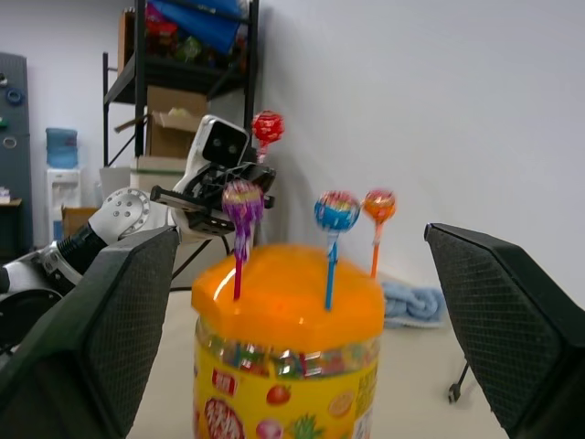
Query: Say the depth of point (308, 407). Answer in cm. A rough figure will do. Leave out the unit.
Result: 22
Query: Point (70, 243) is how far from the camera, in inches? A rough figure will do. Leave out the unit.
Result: 14
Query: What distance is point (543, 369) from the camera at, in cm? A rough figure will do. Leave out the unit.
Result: 6
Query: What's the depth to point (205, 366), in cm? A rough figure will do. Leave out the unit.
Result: 23
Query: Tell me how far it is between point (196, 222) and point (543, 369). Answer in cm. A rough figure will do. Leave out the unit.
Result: 28
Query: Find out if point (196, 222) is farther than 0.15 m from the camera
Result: yes
